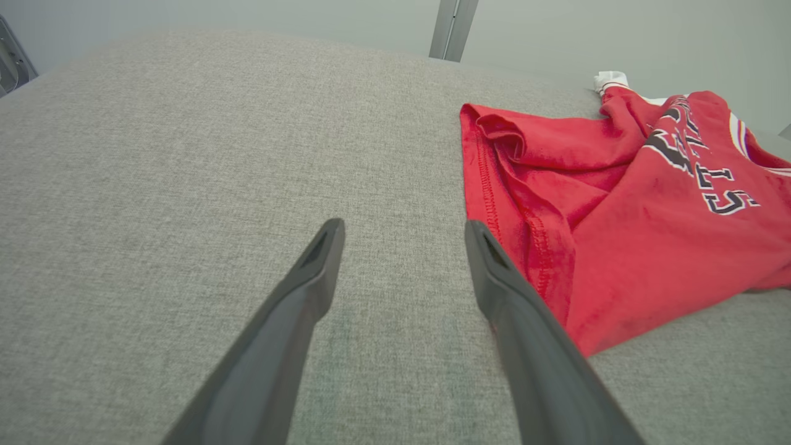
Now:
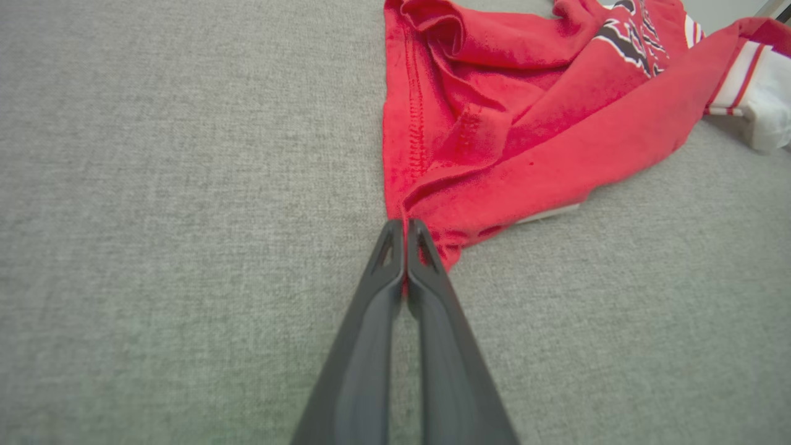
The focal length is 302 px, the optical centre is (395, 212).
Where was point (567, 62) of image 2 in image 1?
[609, 165]
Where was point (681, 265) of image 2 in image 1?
[700, 345]
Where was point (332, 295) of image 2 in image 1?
[424, 331]
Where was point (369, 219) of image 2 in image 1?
[450, 281]
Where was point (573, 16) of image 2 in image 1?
[618, 121]
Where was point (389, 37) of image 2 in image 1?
[464, 139]
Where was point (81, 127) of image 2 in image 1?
[265, 197]
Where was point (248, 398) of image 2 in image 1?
[371, 393]
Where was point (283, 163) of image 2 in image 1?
[392, 234]
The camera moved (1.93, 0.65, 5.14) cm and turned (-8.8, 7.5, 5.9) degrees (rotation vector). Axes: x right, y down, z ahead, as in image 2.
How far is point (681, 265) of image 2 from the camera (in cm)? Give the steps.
Match in image 1: (700, 345)
Lens distortion: too large to triangulate
Estimated depth ≈ 13.0 cm
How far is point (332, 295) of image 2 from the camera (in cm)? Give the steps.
Match in image 1: (424, 331)
Lens distortion: small
Without the rotation = (424, 331) rotated by (8.8, -7.5, -5.9) degrees = (393, 278)
Disparity in x = 393 − 332 = 61 px
Pixels from centre = 393 − 395 = -2 px
Depth = (focal length × move right − pixels from centre × move ahead) / disparity = (302 × 1.93 − (-2) × 5.14) / 61 = (582.86 − (-10.28)) / 61 = 593.14 / 61 = 9.7 cm
